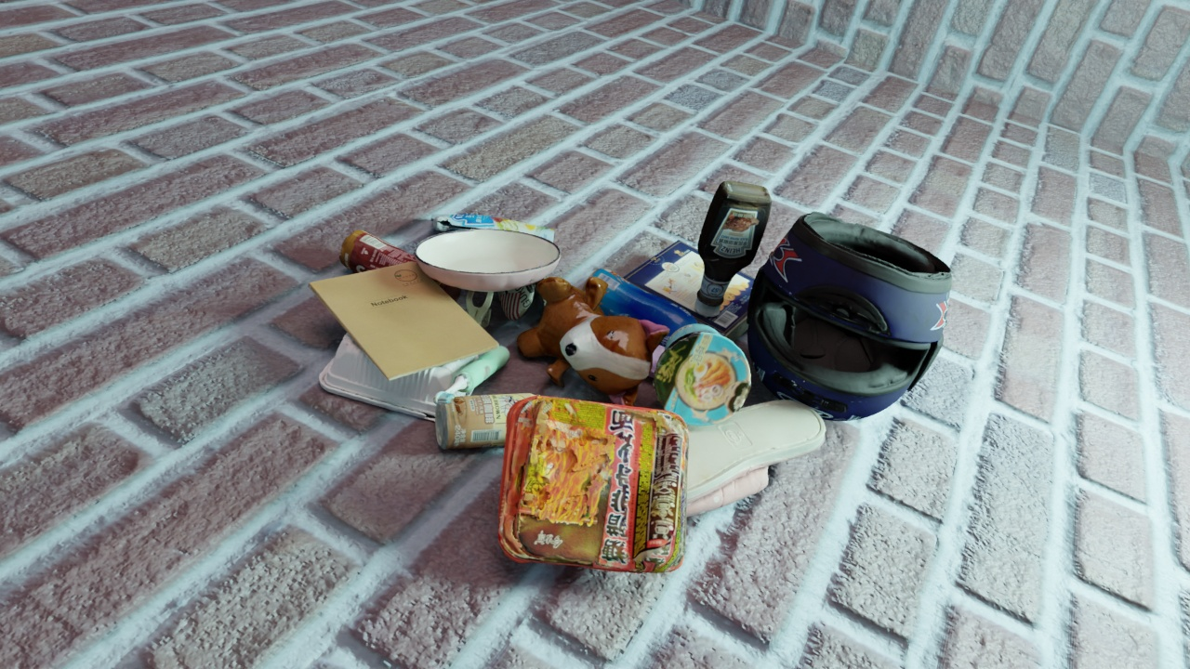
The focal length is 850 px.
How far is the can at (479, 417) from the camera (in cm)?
95.8
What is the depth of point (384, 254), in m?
1.143
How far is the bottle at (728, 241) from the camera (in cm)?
114.8
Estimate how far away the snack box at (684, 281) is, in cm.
127.9
